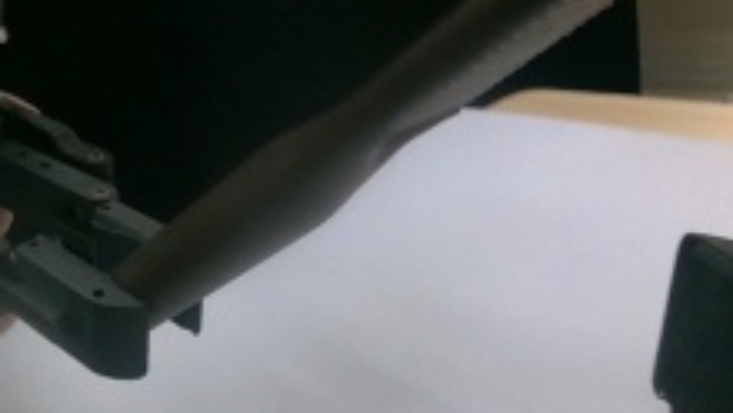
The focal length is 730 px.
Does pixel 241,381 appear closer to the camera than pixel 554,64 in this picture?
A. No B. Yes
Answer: B. Yes
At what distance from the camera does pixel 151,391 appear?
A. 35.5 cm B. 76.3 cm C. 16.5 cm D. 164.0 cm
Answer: A. 35.5 cm
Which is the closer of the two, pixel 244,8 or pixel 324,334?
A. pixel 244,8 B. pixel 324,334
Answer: B. pixel 324,334
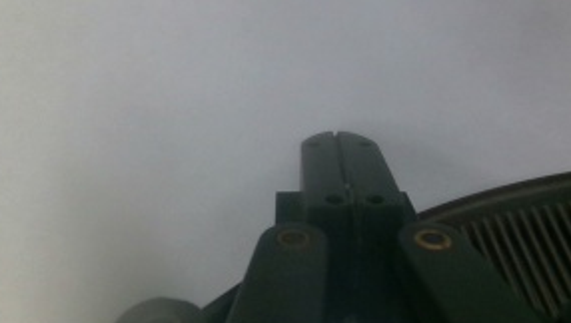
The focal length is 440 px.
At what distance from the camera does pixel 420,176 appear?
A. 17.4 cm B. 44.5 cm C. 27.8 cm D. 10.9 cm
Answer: D. 10.9 cm
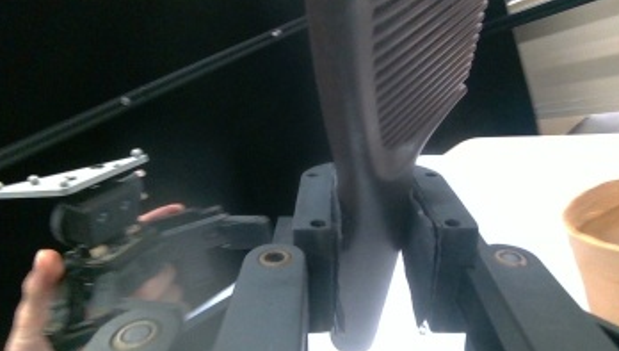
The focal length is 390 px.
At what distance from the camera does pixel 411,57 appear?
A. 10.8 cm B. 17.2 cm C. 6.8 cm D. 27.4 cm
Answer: C. 6.8 cm
